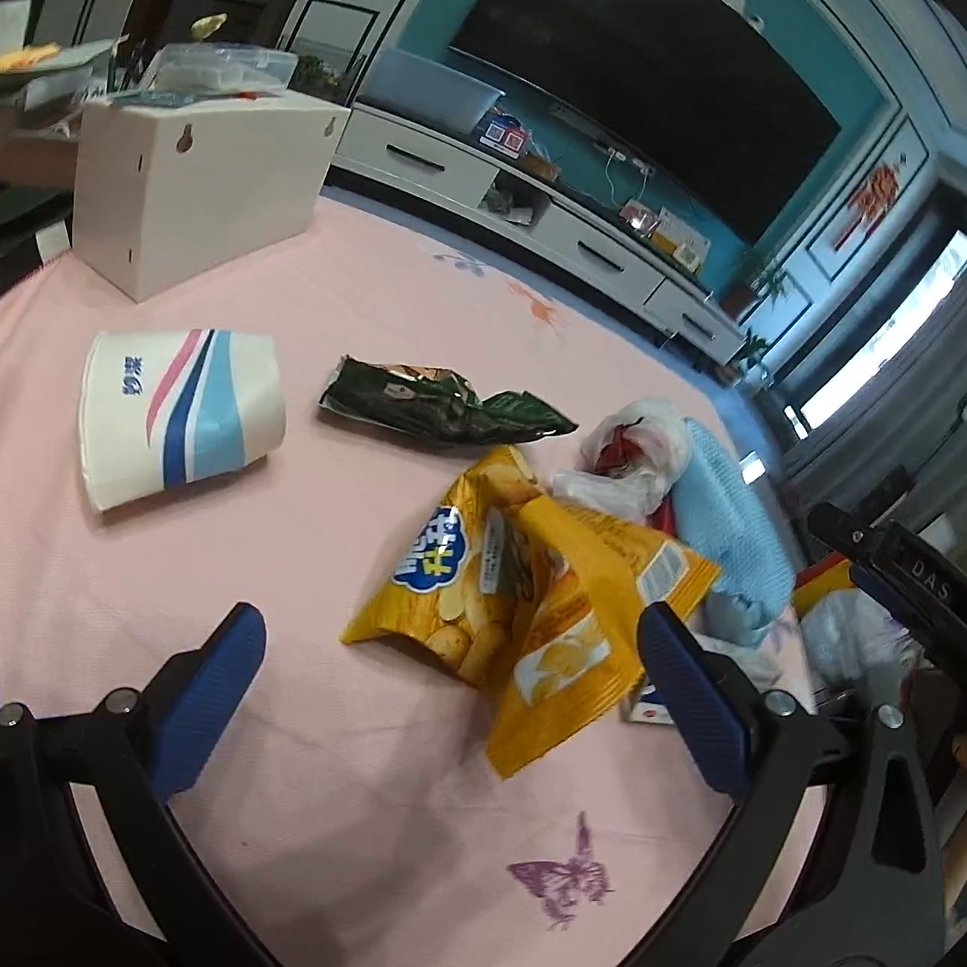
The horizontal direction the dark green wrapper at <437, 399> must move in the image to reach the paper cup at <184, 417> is left.
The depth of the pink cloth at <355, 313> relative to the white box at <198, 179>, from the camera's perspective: farther.
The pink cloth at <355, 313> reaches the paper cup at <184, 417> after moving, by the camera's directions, 3.5 cm left, 9.3 cm down and 15.0 cm back.
